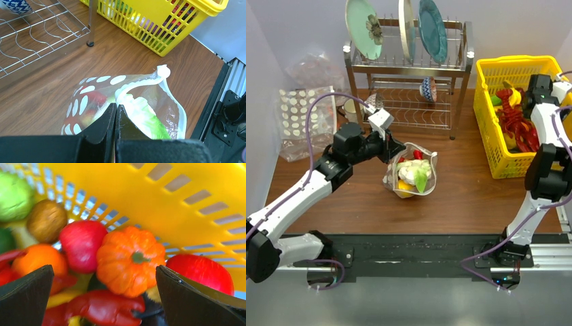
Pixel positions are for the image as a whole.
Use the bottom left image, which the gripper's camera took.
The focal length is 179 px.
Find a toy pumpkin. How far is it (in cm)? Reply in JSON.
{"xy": [131, 261], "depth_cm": 18.5}
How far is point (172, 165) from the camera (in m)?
0.110
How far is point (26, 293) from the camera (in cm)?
10.0
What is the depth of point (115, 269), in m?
0.185
